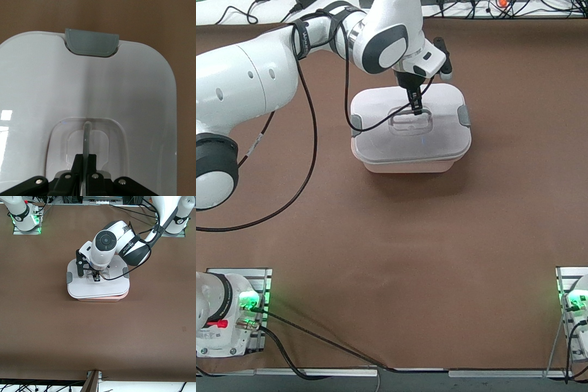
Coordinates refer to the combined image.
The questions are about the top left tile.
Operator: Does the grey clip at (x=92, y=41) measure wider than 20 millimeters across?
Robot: Yes
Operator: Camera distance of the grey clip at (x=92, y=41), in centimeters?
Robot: 20.9 centimeters
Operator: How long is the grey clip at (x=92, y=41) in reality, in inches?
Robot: 2.7 inches
